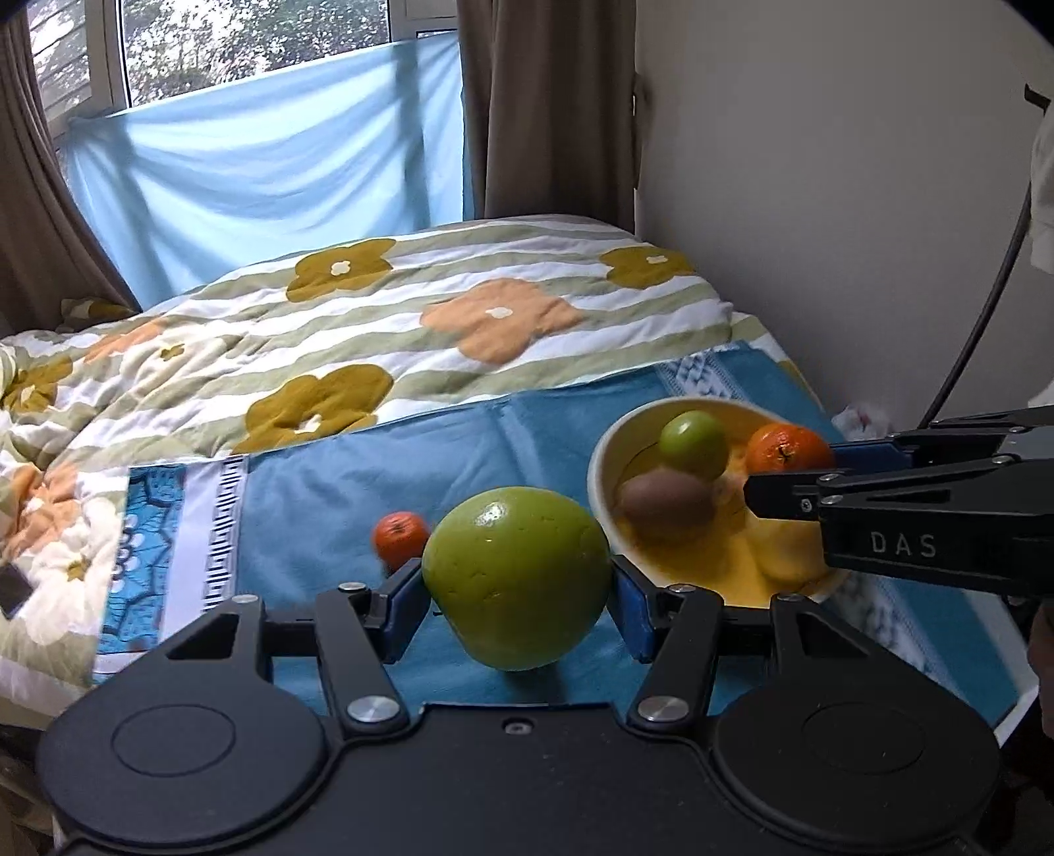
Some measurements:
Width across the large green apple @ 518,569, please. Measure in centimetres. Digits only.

4.8

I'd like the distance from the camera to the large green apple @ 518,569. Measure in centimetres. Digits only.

11.9

